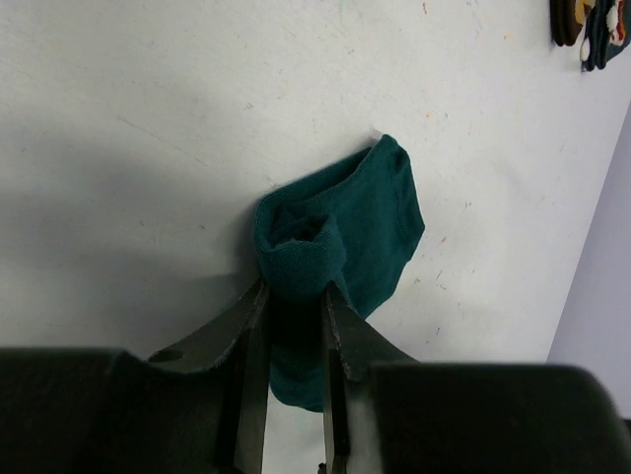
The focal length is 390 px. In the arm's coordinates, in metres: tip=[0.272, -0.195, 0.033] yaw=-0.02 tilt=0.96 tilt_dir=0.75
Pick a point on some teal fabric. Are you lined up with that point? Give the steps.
Teal fabric: pixel (325, 229)
Spot straight below the gripper: (259, 269)
Gap right in the image ~ 0.014 m
Gap up in the image ~ 0.019 m
Image right, in the arm's axes = (cos(yaw), sin(yaw)) = (cos(-0.02), sin(-0.02)) = (1.000, -0.020)
Image up, in the arm's axes = (-sin(yaw), cos(yaw)) = (0.020, 1.000)
Move = gap right * image right + gap up * image up = 0.014 * (1.000, -0.020) + 0.019 * (0.020, 1.000) = (0.014, 0.019) m
New position = tip + move = (0.272, -0.195) + (0.014, 0.019) = (0.286, -0.176) m
Length of the move = sqrt(0.014**2 + 0.019**2) = 0.024 m
Lined up (within 0.02 m)? 0.024 >= 0.02, so no
